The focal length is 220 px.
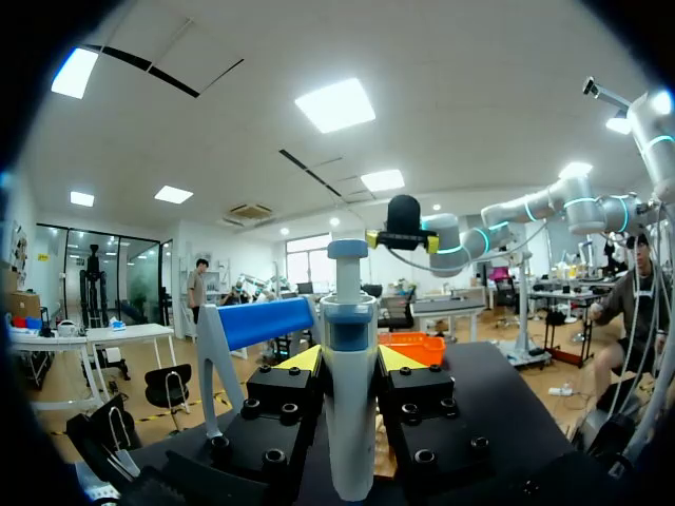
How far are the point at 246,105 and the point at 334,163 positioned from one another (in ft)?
4.993

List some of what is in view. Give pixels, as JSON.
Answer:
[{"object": "pipette", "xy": [348, 401]}]

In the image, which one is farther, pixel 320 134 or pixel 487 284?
pixel 487 284

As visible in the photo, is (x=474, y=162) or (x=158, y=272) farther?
(x=158, y=272)

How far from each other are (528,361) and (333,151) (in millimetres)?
3279

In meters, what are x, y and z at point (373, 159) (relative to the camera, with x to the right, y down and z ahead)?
(0.343, -1.410, 2.787)

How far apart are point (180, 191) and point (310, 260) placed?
4006 millimetres

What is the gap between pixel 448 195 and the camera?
389.2 cm

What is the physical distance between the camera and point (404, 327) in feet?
9.032

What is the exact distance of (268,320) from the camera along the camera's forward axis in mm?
375

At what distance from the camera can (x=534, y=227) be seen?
4.375 metres

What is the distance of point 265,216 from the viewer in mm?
4588

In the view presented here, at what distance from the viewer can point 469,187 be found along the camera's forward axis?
3589 mm

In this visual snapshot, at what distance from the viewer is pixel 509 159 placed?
97.08 inches

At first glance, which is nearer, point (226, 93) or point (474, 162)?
point (226, 93)

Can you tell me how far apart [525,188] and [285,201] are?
4.760m

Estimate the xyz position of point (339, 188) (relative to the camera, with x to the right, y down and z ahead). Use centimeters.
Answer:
(-15.8, -128.0, 363.4)

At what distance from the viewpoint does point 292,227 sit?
534.6 cm
